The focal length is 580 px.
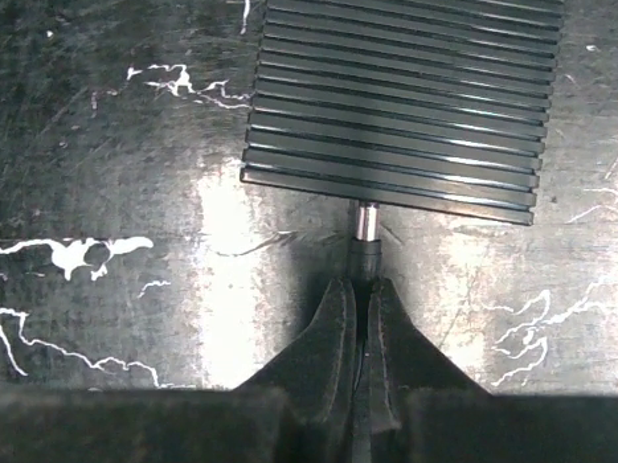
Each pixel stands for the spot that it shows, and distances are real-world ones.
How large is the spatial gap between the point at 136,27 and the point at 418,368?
0.381 feet

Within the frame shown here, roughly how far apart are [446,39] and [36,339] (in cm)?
13.0

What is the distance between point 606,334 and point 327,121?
9.7 centimetres

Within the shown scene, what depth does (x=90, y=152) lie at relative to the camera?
6.13 inches

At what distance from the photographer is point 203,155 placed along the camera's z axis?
154 millimetres

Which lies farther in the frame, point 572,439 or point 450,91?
point 450,91

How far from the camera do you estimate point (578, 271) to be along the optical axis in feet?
0.49

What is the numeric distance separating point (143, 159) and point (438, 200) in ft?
0.26

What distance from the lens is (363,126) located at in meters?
0.12

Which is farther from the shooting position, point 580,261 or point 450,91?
point 580,261

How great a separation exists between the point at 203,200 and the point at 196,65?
0.115 ft

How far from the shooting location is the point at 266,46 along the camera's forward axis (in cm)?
12.5

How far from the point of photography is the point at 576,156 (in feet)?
0.48

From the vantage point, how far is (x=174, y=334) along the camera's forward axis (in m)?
0.16

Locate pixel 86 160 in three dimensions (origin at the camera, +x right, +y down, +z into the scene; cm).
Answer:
(-5.7, -1.9, 15.6)

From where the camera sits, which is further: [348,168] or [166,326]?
[166,326]

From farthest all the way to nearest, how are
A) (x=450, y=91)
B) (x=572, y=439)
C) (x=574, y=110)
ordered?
(x=574, y=110)
(x=450, y=91)
(x=572, y=439)

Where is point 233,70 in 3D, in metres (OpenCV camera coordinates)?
(-0.019, -0.042, 0.151)

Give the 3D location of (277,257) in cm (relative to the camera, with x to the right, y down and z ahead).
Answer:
(-0.8, 0.7, 15.5)

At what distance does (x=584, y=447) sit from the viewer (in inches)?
1.20

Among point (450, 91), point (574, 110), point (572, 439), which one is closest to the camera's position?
point (572, 439)

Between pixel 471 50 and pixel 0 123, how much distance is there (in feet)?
0.40

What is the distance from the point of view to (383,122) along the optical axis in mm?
124
